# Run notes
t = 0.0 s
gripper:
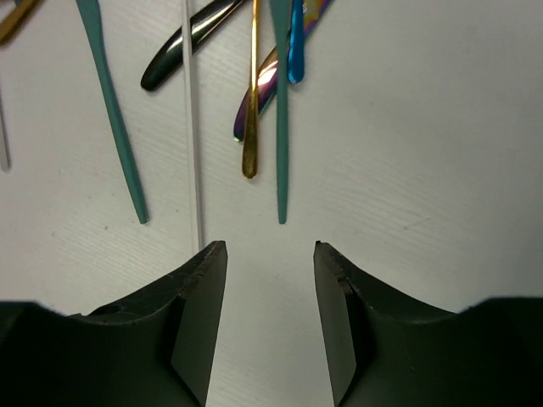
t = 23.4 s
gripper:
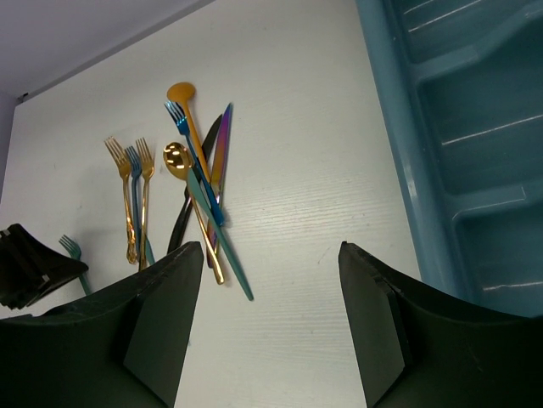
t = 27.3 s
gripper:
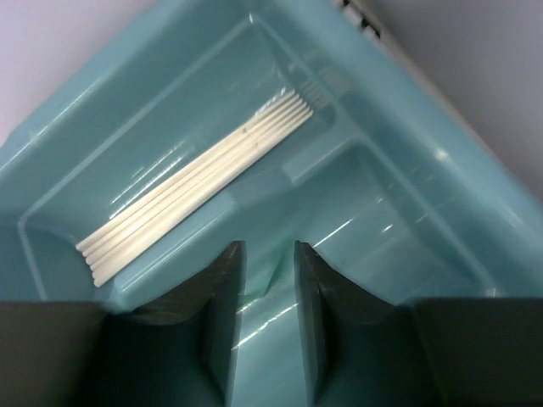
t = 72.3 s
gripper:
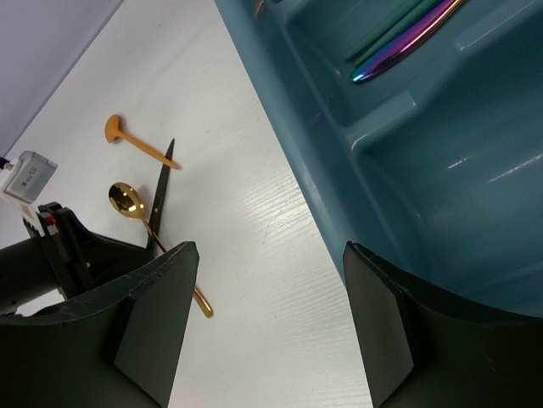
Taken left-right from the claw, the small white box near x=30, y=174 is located twenty-one centimetres to the left.
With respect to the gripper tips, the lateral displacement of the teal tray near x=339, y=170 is four centimetres to the right.
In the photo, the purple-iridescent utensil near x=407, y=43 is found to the right of the gripper.
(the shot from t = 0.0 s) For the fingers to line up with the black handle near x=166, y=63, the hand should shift seven centimetres to the left.
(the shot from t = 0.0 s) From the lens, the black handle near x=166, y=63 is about twenty-two centimetres away.
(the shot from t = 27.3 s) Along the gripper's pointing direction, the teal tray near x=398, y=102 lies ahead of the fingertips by six centimetres.
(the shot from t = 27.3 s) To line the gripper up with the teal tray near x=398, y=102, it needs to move six centimetres to the right.
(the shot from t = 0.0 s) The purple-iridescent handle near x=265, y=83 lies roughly twelve centimetres from the fingertips.
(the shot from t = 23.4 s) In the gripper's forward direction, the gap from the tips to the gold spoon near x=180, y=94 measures thirty-five centimetres.
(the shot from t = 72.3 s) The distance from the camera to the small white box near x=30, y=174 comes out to twenty-nine centimetres.
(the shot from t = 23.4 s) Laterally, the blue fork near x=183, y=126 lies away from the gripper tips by twelve centimetres to the left.
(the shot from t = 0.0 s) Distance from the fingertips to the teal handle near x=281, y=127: ten centimetres.
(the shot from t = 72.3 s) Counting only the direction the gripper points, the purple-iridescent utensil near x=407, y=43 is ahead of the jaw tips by seventeen centimetres.
